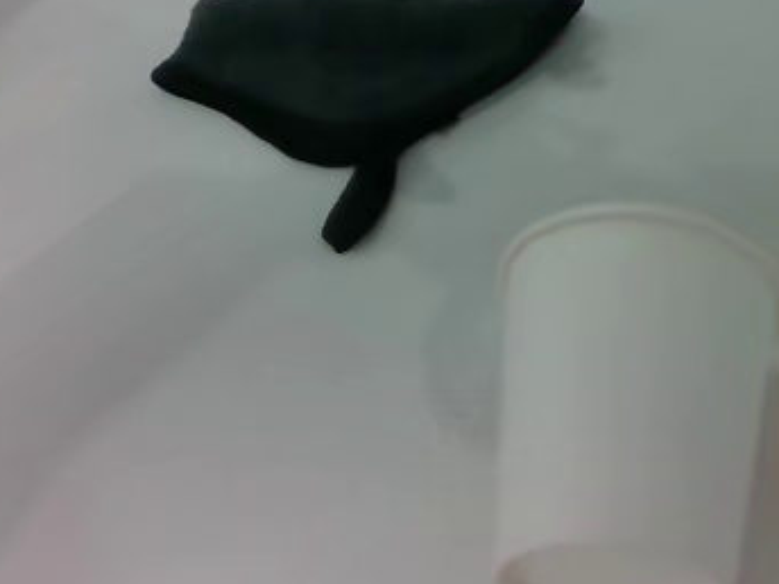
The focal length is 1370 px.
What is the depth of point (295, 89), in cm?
49.5
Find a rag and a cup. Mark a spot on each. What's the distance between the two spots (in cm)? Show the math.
Rag: pixel (363, 62), depth ≈ 49.3 cm
Cup: pixel (630, 426), depth ≈ 30.3 cm
Difference in the image plane ≈ 12.9 cm
Depth difference = 49.3 - 30.3 = 19.0 cm
Straight-line distance = sqrt(difference in the image plane^2 + depth difference^2) = sqrt(12.9^2 + 19.0^2) = 23.0 cm
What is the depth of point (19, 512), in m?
0.39
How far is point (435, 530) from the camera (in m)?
0.36
